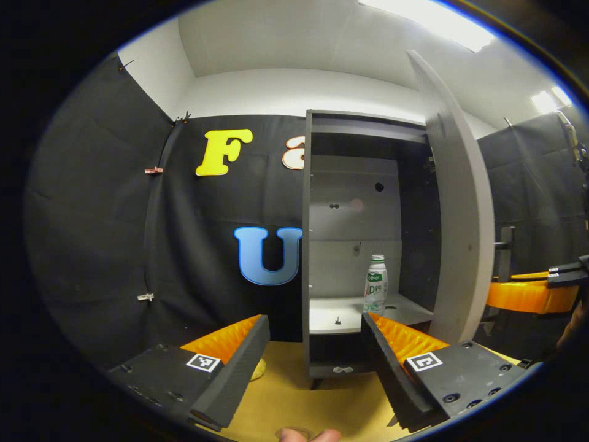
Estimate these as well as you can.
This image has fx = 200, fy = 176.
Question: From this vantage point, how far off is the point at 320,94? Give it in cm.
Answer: 105.5 centimetres.

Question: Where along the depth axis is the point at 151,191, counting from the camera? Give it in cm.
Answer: 80.9 centimetres.

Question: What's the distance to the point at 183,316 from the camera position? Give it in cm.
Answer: 76.3 centimetres.

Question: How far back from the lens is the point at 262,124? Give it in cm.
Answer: 96.8 centimetres.

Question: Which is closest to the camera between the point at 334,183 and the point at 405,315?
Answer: The point at 405,315.

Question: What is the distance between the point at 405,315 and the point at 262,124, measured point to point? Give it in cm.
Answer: 116.3 centimetres.

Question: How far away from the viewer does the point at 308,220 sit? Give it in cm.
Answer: 41.7 centimetres.

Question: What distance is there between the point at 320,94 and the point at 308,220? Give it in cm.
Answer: 116.0 centimetres.

